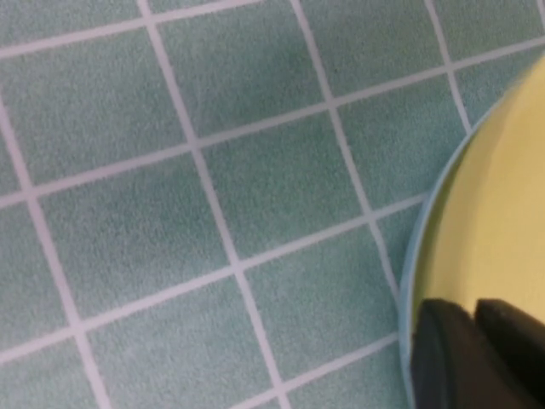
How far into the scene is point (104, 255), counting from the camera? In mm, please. 163 mm
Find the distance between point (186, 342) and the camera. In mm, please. 167 mm
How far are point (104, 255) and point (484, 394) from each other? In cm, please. 12.2 cm
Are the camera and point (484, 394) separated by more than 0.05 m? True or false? true
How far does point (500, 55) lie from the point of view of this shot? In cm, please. 20.4 cm
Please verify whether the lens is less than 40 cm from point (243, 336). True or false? true
